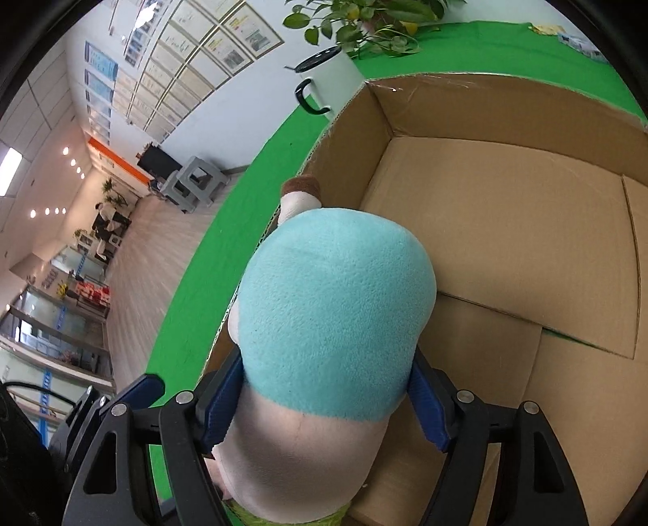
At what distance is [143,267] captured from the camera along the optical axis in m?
3.116

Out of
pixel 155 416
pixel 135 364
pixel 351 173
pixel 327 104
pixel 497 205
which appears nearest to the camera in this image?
pixel 155 416

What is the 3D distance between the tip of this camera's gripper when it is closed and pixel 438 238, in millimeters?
114

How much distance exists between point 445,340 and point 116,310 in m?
5.086

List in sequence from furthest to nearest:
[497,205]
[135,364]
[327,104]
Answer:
[135,364] > [327,104] > [497,205]

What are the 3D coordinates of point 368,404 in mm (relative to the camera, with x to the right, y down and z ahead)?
(17, 46, 84)

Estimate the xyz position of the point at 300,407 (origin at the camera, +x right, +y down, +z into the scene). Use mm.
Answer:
(-8, 44, 79)

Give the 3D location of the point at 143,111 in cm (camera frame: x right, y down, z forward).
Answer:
(-194.4, -182.3, 165.6)

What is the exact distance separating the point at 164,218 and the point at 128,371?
251.7 centimetres

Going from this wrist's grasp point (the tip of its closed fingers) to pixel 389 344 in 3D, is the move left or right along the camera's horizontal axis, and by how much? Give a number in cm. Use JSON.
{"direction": "right", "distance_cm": 2.2}

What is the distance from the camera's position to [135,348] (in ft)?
7.487

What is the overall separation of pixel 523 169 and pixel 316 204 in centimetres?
18.0

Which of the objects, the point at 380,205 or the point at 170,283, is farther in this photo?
the point at 170,283

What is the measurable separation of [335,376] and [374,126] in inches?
8.65

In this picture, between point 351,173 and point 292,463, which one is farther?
point 351,173

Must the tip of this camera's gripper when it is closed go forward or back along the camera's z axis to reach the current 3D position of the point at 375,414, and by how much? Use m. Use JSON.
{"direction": "back", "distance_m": 0.043}

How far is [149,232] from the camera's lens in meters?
3.696

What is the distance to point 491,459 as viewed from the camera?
0.091m

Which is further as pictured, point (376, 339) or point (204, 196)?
point (204, 196)

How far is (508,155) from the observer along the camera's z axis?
0.503ft

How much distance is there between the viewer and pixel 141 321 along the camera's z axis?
2.412 metres

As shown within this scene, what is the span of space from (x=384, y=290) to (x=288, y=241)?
0.138ft

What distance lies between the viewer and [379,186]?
213 mm

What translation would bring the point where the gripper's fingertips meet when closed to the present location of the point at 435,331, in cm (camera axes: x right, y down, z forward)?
(6.9, -0.4, 1.5)

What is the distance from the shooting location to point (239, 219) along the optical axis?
0.349 metres

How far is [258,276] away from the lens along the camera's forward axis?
0.320 feet

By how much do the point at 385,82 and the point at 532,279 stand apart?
0.647 feet
